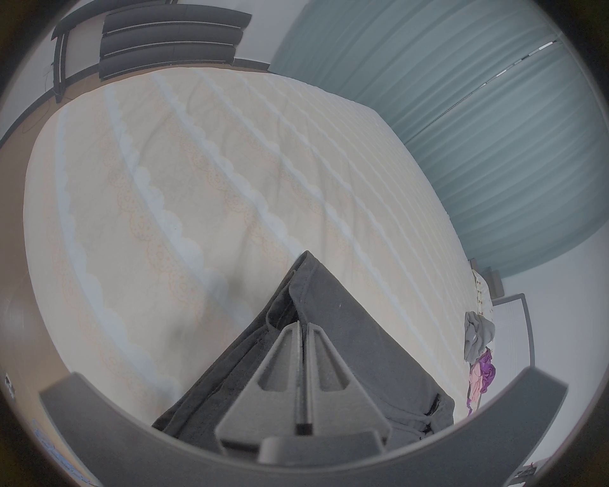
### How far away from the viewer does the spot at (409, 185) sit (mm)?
504mm from the camera.

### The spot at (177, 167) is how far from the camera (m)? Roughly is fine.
Its depth is about 0.12m.

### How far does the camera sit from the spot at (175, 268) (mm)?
It's about 100mm away.

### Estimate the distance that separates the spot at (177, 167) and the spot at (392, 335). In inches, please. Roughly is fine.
It's about 13in.

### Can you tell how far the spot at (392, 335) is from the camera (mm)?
Somewhere near 196mm.

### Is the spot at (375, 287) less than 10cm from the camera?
no

